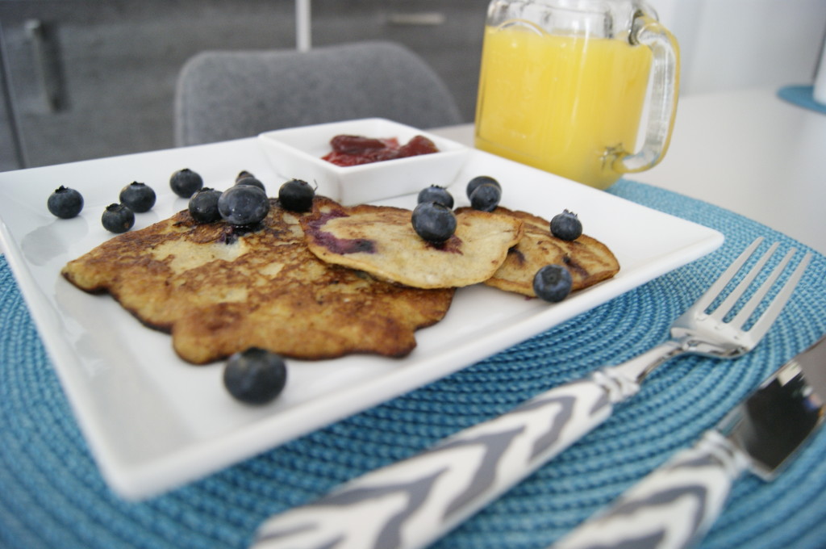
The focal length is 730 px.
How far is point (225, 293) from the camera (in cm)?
22.1
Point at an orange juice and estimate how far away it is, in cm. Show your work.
Position in the image: (560, 101)
Edge pixels: (479, 82), (640, 119)
Size in the image = √((640 − 479)² + (119 − 82)²) = 165 px
True size ≈ 7.3 cm
Distance = focal length × true size ÷ size in the image = 730 × 7.3 ÷ 165 = 32.3 cm
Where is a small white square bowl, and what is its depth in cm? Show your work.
Position in the image: (365, 176)
Edge pixels: (267, 152), (460, 168)
Size in the image = √((460 − 267)² + (168 − 152)²) = 194 px
True size ≈ 8.4 cm
Distance = focal length × true size ÷ size in the image = 730 × 8.4 ÷ 194 = 31.6 cm
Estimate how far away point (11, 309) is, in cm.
22.7
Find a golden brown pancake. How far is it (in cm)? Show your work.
Position in the image: (253, 290)
Edge pixels: (68, 264), (442, 316)
Size in the image = √((442 − 68)² + (316 − 264)²) = 378 px
True size ≈ 11.5 cm
Distance = focal length × true size ÷ size in the image = 730 × 11.5 ÷ 378 = 22.2 cm
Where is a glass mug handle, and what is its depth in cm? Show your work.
Position in the image: (657, 94)
Edge pixels: (647, 169), (658, 22)
Size in the image = √((658 − 647)² + (169 − 22)²) = 147 px
True size ≈ 6.4 cm
Distance = focal length × true size ÷ size in the image = 730 × 6.4 ÷ 147 = 31.8 cm
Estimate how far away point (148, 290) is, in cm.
22.3
